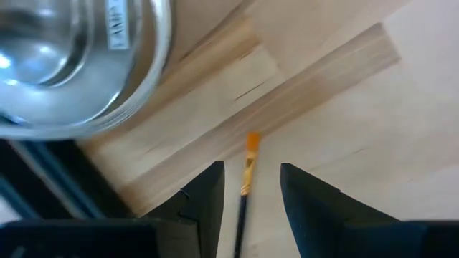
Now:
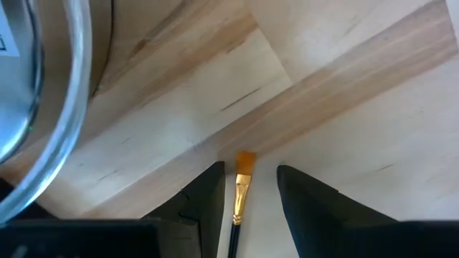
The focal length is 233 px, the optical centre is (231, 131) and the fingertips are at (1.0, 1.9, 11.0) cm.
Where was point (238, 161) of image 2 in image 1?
[247, 139]
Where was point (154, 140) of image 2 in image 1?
[188, 121]
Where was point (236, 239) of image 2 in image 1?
[245, 209]
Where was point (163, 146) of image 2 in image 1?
[194, 127]
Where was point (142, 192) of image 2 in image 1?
[175, 164]
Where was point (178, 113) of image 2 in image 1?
[206, 103]
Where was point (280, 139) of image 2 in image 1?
[278, 121]
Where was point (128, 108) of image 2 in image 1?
[173, 97]
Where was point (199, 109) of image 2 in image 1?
[220, 98]
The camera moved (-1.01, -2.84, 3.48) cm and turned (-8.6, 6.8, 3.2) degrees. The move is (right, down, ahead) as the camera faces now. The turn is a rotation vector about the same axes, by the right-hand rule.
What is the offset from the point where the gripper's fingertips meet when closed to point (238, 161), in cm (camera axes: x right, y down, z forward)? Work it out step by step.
In image 1: (247, 139)
Lens distortion: small
Without the rotation = (247, 139) rotated by (8.6, -6.8, -3.2) degrees = (219, 104)
Disparity in y = 104 − 161 = -57 px
Pixels from centre = 104 − 131 = -27 px
Depth = (focal length × move down − pixels from centre × move ahead) ÷ disparity = (233 × (-2.84) − (-27) × 3.48) ÷ (-57) = (-661.72 − (-93.96)) ÷ (-57) = -567.76 ÷ (-57) = 10.0 cm
Right of the camera = (x − centre x) × depth ÷ focal length = (238 − 231) × 10.0 ÷ 233 = 0.3 cm
Down from the camera = (y − centre y) × depth ÷ focal length = (161 − 131) × 10.0 ÷ 233 = 1.3 cm
Offset = (right, down, depth) − fingertips = (0.3, 1.3, 10.0) − (1.0, 1.9, 11.0) = (-0.7, -0.6, -1.0) cm
Is that point where the fingertips would close? yes
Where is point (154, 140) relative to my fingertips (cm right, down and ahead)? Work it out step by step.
In image 1: (188, 121)
Lens distortion: small
Without the rotation = (188, 121) rotated by (8.6, -6.8, -3.2) degrees = (156, 88)
Disparity in y = 88 − 140 = -52 px
Pixels from centre = 88 − 131 = -43 px
Depth = (focal length × move down − pixels from centre × move ahead) ÷ disparity = (233 × (-2.84) − (-43) × 3.48) ÷ (-52) = (-661.72 − (-149.64)) ÷ (-52) = -512.08 ÷ (-52) = 9.8 cm
Right of the camera = (x − centre x) × depth ÷ focal length = (154 − 231) × 9.8 ÷ 233 = -3.2 cm
Down from the camera = (y − centre y) × depth ÷ focal length = (140 − 131) × 9.8 ÷ 233 = 0.4 cm
Offset = (right, down, depth) − fingertips = (-3.2, 0.4, 9.8) − (1.0, 1.9, 11.0) = (-4.2, -1.5, -1.2) cm
Is that point where the fingertips would close? no
